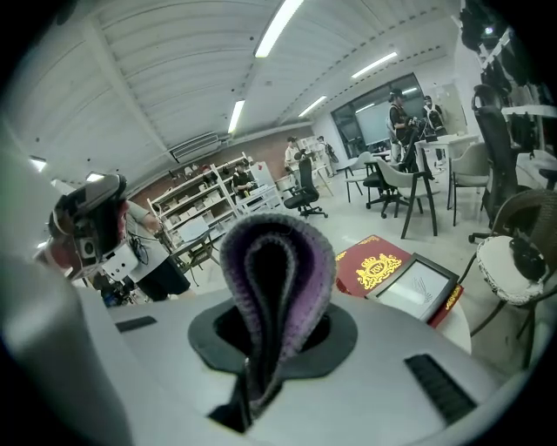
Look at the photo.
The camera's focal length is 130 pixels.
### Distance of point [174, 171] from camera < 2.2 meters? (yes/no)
no

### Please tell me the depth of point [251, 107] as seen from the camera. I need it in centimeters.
That's 279.9 centimeters.

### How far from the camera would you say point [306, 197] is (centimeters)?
Point [306, 197] sits about 202.3 centimeters away.

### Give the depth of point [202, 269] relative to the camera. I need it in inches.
Close to 89.8 inches.

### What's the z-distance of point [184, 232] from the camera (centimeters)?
Around 181.5 centimeters.

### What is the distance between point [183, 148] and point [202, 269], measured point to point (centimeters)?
approx 300.1 centimeters

